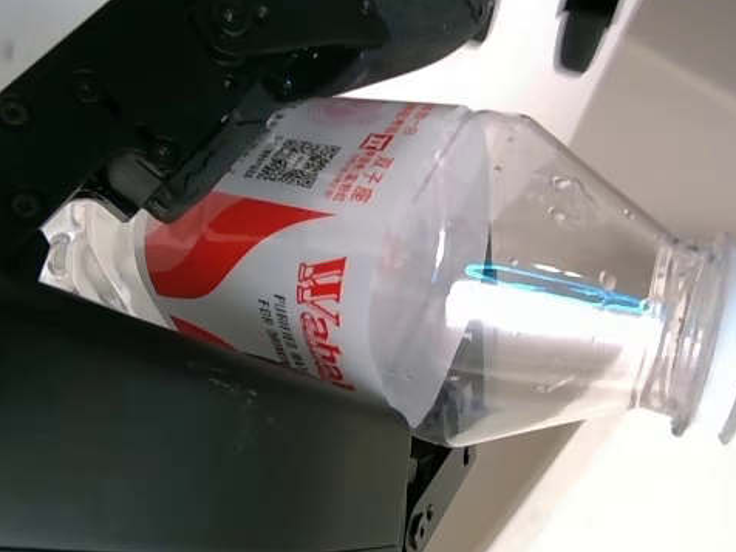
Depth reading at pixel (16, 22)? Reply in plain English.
0.173 m or so.
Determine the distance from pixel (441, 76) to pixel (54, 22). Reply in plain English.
Somewhere around 0.290 m.
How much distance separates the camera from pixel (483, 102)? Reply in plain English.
That's 0.519 m.
